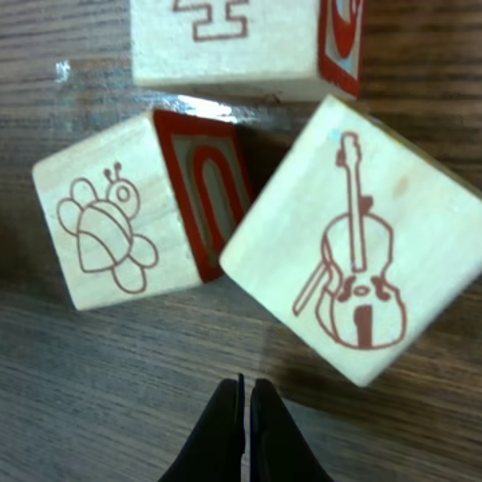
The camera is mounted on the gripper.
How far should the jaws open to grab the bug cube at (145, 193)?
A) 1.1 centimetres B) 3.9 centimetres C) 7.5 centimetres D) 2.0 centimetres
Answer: B
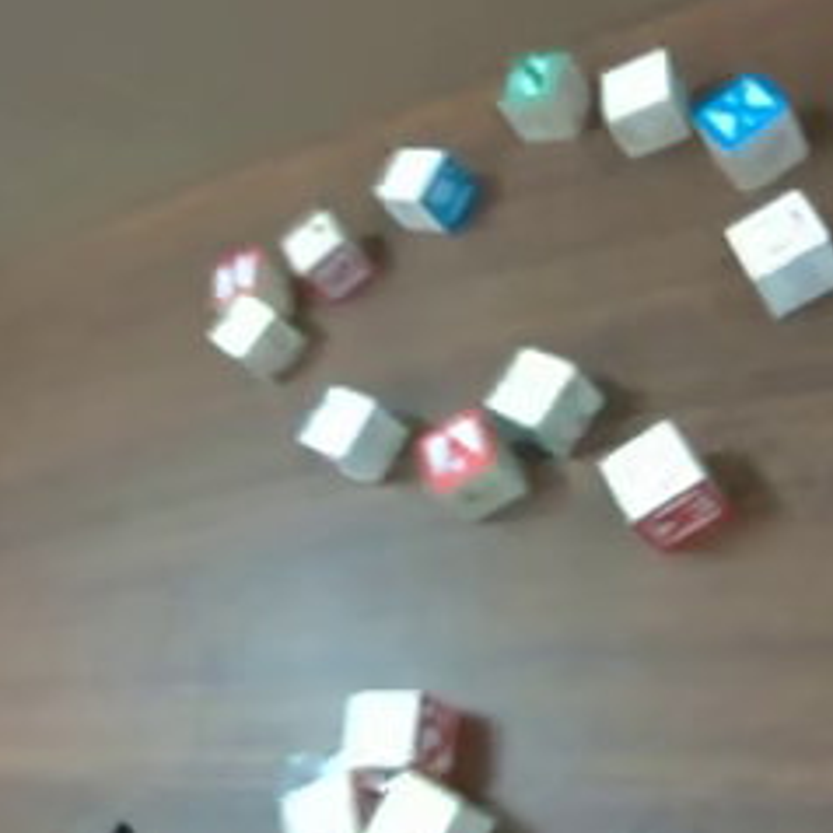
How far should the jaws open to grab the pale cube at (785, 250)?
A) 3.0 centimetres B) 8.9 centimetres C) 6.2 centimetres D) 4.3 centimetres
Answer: A
